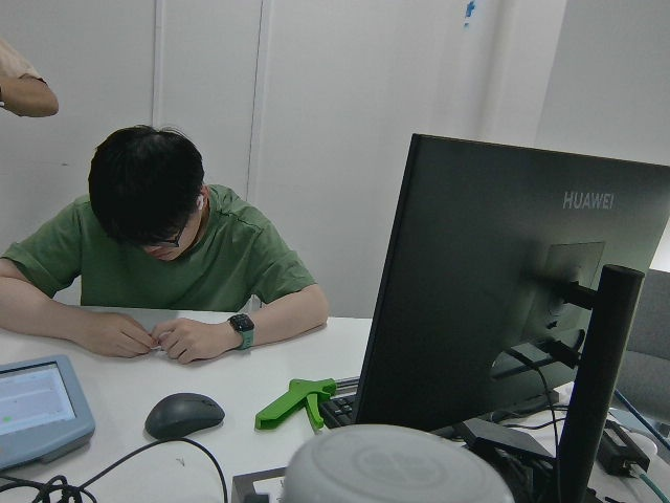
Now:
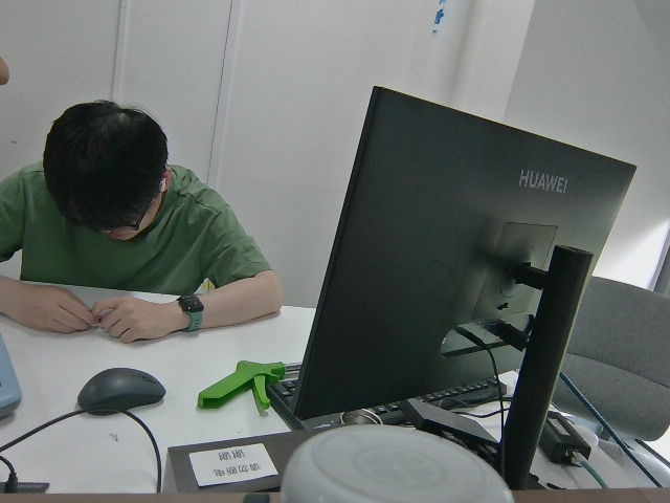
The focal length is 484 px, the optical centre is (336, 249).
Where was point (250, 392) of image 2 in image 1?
[304, 411]
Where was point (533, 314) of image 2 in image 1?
[584, 330]
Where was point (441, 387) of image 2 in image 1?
[492, 407]
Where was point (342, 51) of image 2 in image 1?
[373, 51]
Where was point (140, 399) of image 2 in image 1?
[202, 423]
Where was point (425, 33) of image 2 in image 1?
[456, 26]
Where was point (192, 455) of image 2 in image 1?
[256, 483]
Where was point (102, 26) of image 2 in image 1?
[139, 47]
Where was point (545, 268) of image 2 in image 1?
[594, 287]
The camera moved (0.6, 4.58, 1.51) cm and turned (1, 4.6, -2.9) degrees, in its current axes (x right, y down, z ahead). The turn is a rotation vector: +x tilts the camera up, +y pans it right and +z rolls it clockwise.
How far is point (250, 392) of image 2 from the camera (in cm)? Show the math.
In image 1: (304, 411)
Lens distortion: small
With the camera's turn undone = (304, 411) rotated by (-1, -4.6, 2.9) degrees = (256, 419)
Disparity in y = 419 - 392 = 27 px
Pixels from centre = 419 - 249 = 170 px
Depth = (focal length × move down - pixels from centre × move ahead) / disparity = (484 × 4.58 - 170 × 1.51) / 27 = (2216.72 - 256.7) / 27 = 1960.02 / 27 = 72.6 cm
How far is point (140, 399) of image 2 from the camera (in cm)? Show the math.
In image 1: (202, 423)
Lens distortion: small
With the camera's turn undone = (202, 423) rotated by (-1, -4.6, 2.9) degrees = (149, 429)
Disparity in y = 429 - 399 = 30 px
Pixels from centre = 429 - 249 = 180 px
Depth = (focal length × move down - pixels from centre × move ahead) / disparity = (484 × 4.58 - 180 × 1.51) / 30 = (2216.72 - 271.8) / 30 = 1944.92 / 30 = 64.8 cm
